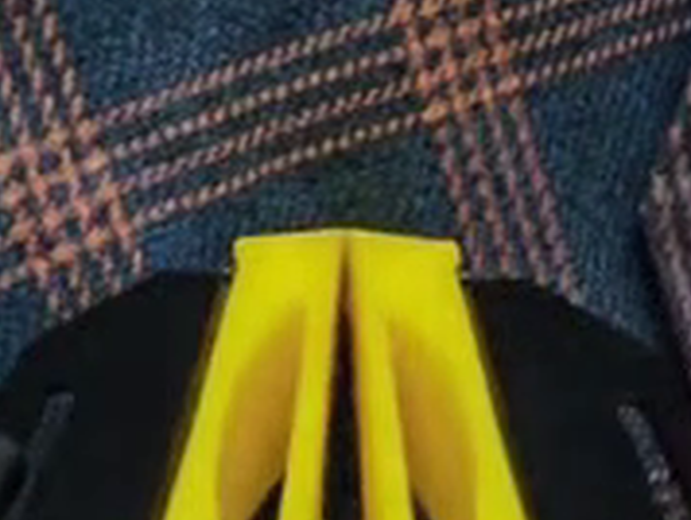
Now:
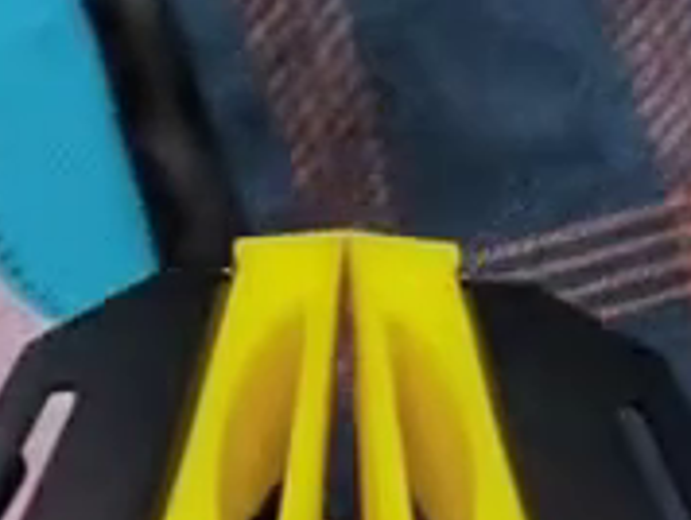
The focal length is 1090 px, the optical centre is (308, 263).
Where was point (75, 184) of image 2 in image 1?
out of view
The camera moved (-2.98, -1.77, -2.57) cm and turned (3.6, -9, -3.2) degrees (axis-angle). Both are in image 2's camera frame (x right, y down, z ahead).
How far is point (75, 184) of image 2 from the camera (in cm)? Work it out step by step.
Match in image 1: out of view, so can't triangulate
Estimated depth ≈ 20.4 cm
